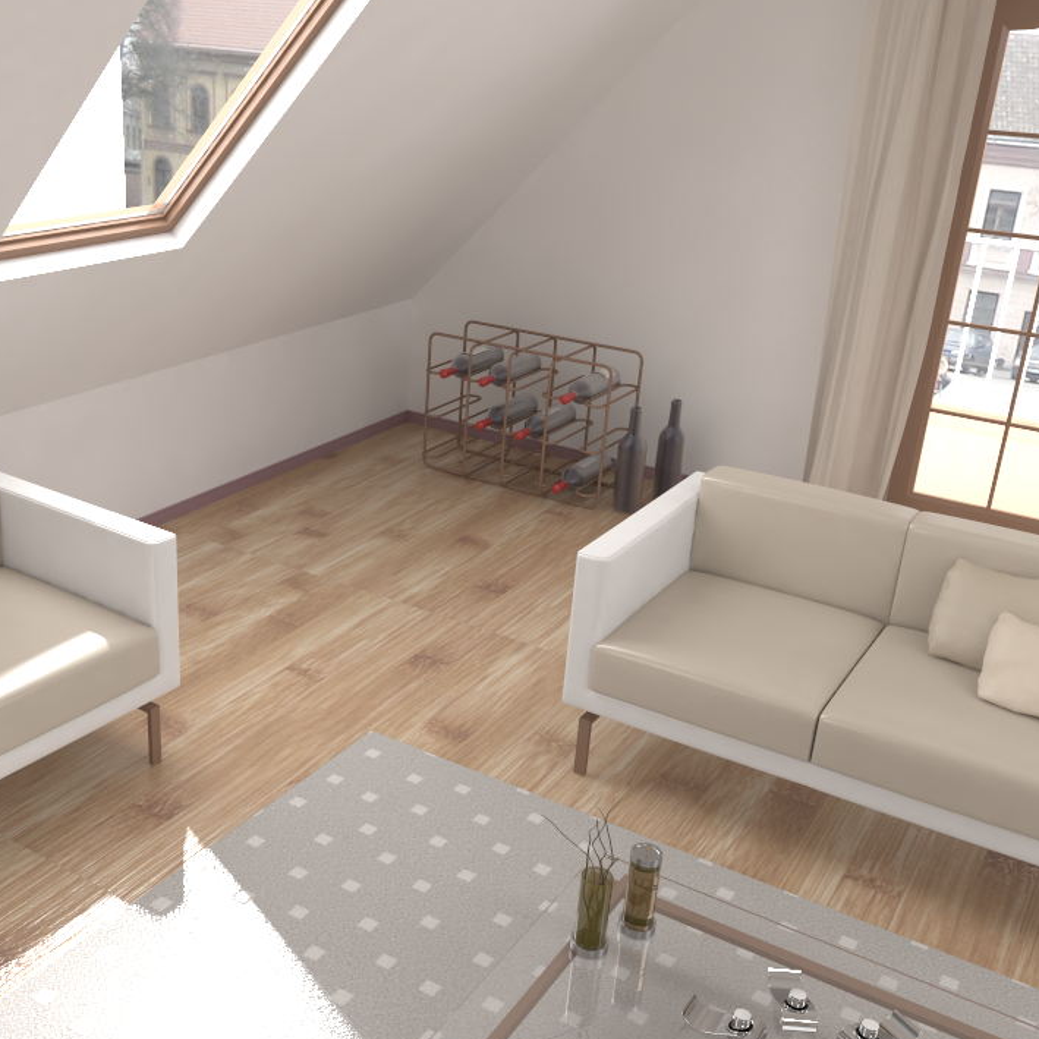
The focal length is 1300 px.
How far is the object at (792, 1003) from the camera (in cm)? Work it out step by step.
Opposite edges: (781, 967), (802, 1032)
Real size ≈ 12.7 cm
Size in pixels = √((802 − 781)² + (1032 − 967)²) = 68 px
Distance from the camera = focal length × real size / size in pixels = 1300 × 12.7 / 68 = 242.8 cm
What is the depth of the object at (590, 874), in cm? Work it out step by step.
Opposite edges: (549, 816), (574, 954)
Real size ≈ 26.8 cm
Size in pixels = √((574 − 549)² + (954 − 816)²) = 140 px
Distance from the camera = focal length × real size / size in pixels = 1300 × 26.8 / 140 = 248.9 cm
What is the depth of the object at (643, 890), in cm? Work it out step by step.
Opposite edges: (649, 843), (635, 938)
Real size ≈ 19.1 cm
Size in pixels = √((649 − 635)² + (938 − 843)²) = 96 px
Distance from the camera = focal length × real size / size in pixels = 1300 × 19.1 / 96 = 258.6 cm
